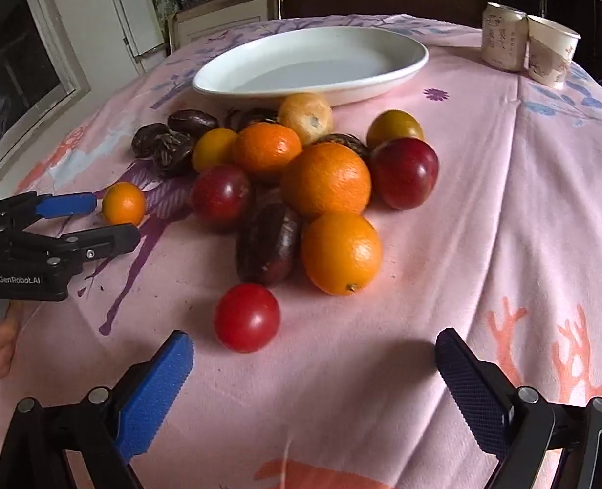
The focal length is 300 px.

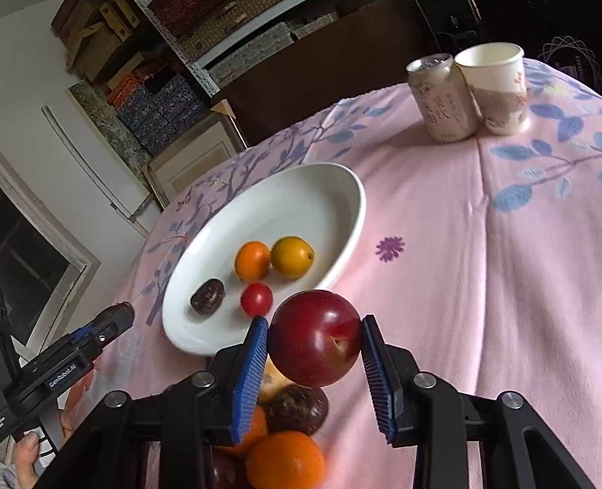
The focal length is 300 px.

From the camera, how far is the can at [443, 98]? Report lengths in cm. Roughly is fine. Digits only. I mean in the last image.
25

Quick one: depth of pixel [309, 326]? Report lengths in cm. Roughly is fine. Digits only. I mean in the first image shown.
13

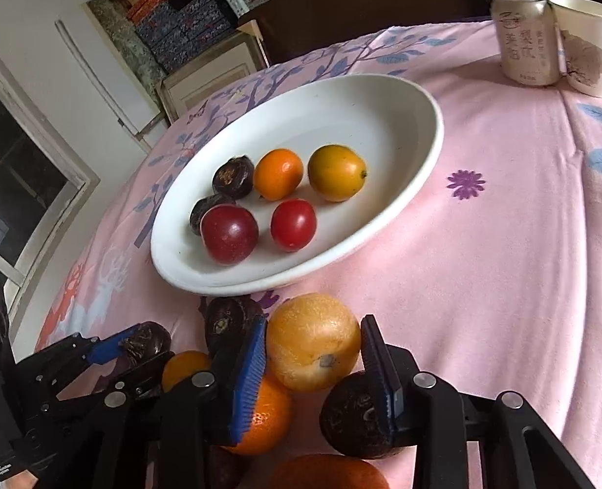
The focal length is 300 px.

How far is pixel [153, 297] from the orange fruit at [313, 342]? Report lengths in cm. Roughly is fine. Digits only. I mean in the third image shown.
20

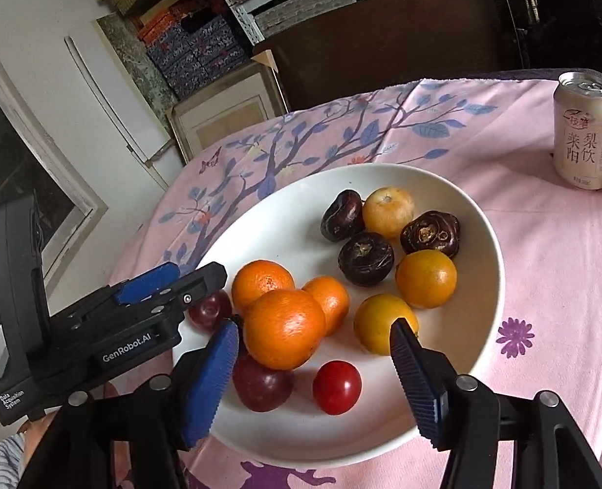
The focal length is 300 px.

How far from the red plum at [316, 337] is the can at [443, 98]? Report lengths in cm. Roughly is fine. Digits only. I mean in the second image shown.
27

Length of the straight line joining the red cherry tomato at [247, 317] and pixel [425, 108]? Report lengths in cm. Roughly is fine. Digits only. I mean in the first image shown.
23

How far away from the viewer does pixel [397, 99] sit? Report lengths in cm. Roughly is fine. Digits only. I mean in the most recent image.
39

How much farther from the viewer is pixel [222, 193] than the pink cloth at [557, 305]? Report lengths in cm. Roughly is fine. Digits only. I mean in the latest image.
31

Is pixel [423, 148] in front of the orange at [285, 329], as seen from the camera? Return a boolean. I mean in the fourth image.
False

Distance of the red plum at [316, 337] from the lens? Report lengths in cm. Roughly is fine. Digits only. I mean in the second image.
11

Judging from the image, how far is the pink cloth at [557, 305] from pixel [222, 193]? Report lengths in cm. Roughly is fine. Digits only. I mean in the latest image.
44

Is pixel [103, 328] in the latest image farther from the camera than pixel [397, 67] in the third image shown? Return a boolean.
False

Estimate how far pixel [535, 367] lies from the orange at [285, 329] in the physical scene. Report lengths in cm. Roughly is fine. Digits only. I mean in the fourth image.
15

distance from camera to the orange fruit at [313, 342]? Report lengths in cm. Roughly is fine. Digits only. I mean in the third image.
11

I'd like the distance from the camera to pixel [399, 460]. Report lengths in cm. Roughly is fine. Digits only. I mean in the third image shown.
10

